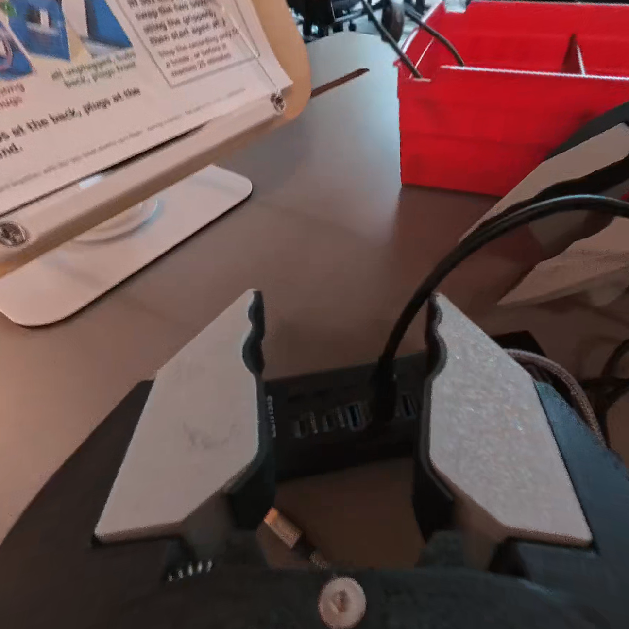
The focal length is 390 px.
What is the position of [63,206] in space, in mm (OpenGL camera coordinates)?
(-124, 54, -210)

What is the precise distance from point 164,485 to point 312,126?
19.02 inches

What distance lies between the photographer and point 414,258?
0.303 meters

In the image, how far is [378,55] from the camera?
64.8 centimetres

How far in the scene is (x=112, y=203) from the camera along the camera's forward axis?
22.8cm

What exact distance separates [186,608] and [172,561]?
0.039 ft

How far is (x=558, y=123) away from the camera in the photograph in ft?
0.926

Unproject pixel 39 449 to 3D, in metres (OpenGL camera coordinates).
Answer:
(-0.147, -0.074, -0.223)

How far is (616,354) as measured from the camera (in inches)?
8.59

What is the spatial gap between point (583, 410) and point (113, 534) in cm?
21.4

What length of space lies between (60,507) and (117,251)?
302mm

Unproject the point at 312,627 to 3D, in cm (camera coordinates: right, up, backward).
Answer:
(0.0, -3.8, -4.6)

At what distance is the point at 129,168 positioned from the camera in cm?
23.0

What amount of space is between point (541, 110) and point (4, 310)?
0.412 meters

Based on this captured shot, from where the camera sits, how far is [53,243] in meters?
0.221

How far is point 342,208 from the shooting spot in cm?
35.8

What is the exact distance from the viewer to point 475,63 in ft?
1.438
